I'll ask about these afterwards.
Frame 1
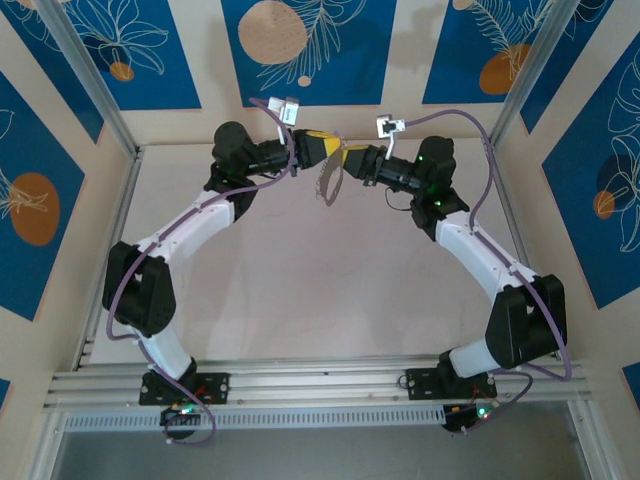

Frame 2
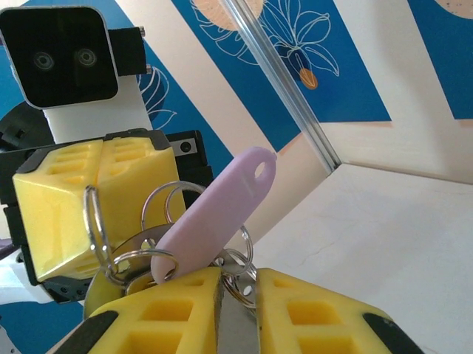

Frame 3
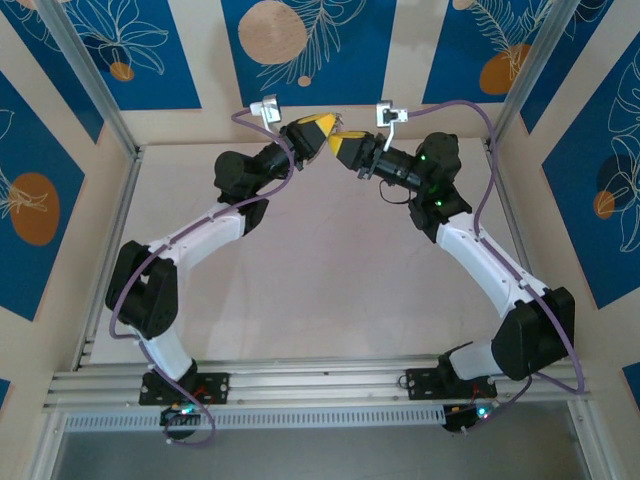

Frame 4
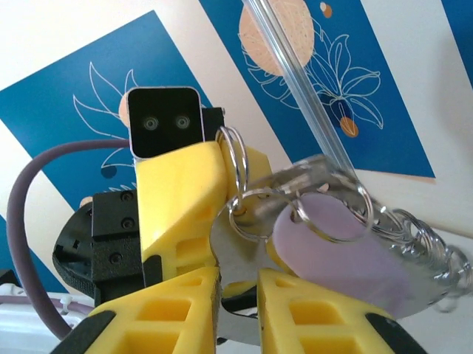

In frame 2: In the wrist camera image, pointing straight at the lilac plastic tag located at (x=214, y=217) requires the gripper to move up.
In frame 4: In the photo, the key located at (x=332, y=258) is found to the right of the gripper.
